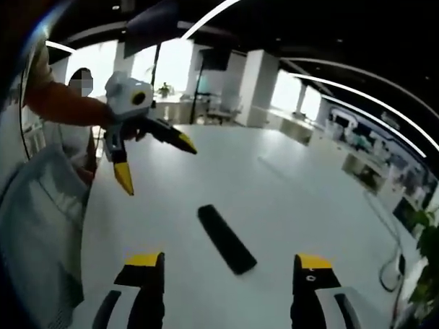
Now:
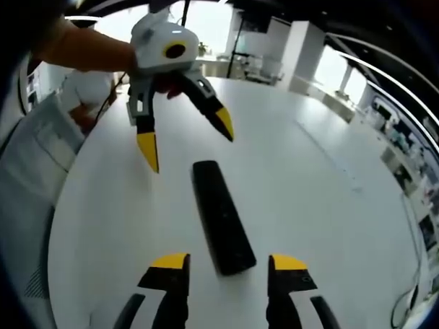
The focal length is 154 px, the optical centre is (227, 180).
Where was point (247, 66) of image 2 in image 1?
[208, 104]
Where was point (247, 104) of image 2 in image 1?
[219, 150]
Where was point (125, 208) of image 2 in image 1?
[156, 247]
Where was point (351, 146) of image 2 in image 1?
[310, 167]
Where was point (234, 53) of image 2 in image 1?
[196, 93]
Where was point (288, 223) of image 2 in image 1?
[270, 236]
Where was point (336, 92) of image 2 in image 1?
[293, 114]
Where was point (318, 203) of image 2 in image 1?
[287, 219]
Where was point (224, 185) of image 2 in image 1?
[223, 219]
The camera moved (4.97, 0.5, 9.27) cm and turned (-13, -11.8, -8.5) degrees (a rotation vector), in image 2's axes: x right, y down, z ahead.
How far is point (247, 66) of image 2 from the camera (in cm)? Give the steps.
Same point in image 1: (208, 104)
Lens distortion: too large to triangulate
Depth ≈ 169.8 cm
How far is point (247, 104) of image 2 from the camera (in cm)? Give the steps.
Same point in image 1: (219, 150)
Lens distortion: too large to triangulate
Depth ≈ 43.5 cm
